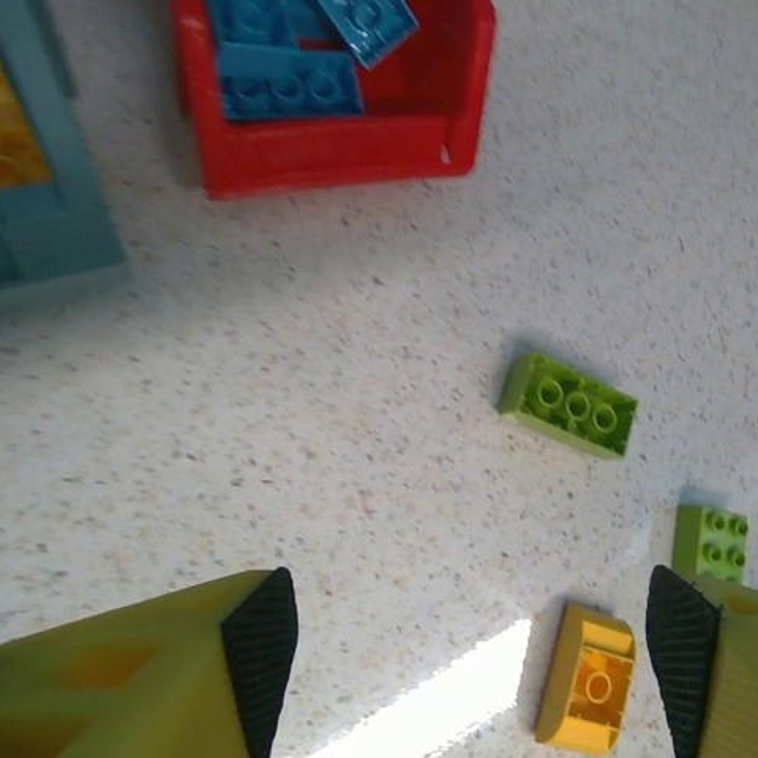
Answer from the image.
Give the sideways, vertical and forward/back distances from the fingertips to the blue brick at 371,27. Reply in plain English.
5 cm to the left, 9 cm up and 25 cm forward to reach the blue brick at 371,27.
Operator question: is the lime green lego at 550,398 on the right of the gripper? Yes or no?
Yes.
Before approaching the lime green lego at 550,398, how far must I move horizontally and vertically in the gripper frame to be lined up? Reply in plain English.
To line the gripper up with the lime green lego at 550,398 in its own frame, it should move 4 cm to the right and 7 cm down.
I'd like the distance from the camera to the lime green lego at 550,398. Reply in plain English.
30 cm from the camera.
